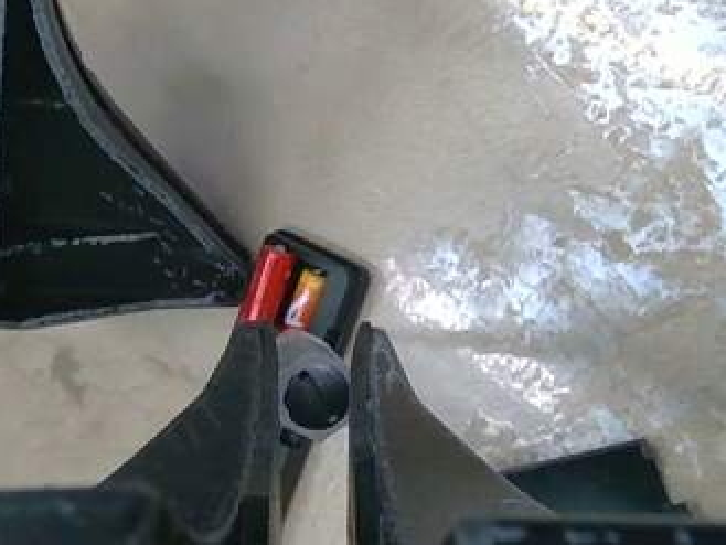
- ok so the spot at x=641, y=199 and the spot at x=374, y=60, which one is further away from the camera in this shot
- the spot at x=374, y=60
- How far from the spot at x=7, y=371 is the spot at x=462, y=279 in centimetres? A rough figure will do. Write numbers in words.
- twenty centimetres
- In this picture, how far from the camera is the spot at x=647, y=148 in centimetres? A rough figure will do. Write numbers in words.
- twenty-one centimetres
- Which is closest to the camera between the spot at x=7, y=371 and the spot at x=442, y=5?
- the spot at x=442, y=5
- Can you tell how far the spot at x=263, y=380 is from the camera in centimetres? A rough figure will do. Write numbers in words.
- eleven centimetres
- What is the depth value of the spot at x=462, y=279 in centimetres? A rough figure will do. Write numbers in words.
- twenty-four centimetres
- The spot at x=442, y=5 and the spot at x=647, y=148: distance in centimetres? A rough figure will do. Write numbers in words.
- seven centimetres
